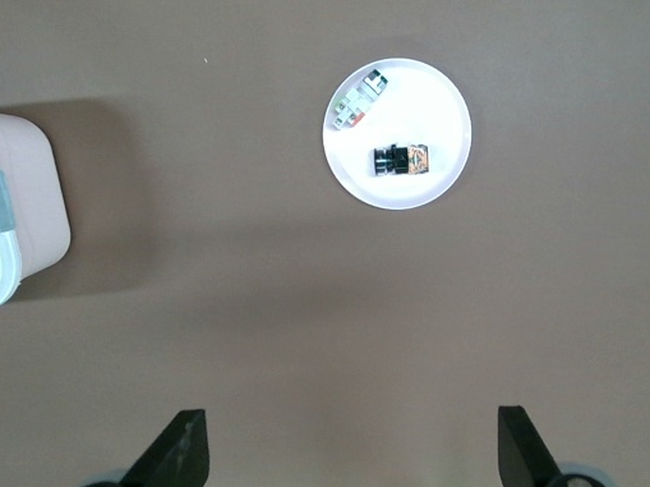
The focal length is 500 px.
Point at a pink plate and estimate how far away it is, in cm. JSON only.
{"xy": [434, 114], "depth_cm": 62.1}
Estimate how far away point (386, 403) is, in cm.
70.1
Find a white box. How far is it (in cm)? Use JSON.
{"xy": [12, 196], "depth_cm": 53.2}
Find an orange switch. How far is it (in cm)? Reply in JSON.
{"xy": [400, 159], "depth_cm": 63.0}
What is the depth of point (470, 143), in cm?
61.7
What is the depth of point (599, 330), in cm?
67.5
